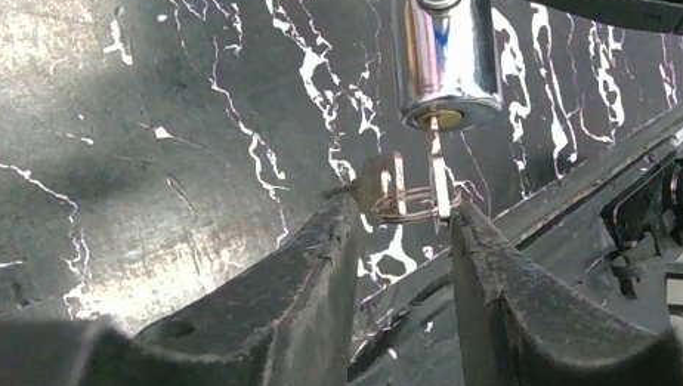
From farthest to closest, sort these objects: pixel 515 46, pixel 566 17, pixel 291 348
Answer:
1. pixel 566 17
2. pixel 515 46
3. pixel 291 348

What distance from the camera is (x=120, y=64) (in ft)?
0.759

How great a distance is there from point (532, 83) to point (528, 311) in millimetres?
321

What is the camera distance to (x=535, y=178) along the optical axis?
0.375 meters

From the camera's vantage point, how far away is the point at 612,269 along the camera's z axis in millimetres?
423

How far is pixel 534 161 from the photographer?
37.4 cm

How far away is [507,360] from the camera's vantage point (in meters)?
0.065

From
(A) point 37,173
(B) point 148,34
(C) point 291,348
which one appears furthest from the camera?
(B) point 148,34

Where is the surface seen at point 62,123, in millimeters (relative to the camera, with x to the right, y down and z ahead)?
(-91, -23, 220)

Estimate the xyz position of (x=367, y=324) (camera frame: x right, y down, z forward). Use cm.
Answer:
(1.3, 5.9, 29.5)

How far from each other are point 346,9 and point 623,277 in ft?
0.892

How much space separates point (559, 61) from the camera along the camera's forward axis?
1.302 ft

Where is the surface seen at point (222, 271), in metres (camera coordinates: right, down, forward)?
(-0.044, 0.029, 0.252)

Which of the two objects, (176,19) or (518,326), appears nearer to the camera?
(518,326)

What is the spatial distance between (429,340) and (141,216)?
0.509 ft

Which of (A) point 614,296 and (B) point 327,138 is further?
(A) point 614,296

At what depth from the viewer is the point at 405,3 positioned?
139mm

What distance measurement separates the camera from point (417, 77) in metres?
0.136

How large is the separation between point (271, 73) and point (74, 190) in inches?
3.50

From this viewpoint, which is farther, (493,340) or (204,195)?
(204,195)

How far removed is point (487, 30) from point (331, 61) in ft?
0.502

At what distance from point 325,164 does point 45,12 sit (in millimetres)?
122

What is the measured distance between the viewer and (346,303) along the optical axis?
124 millimetres
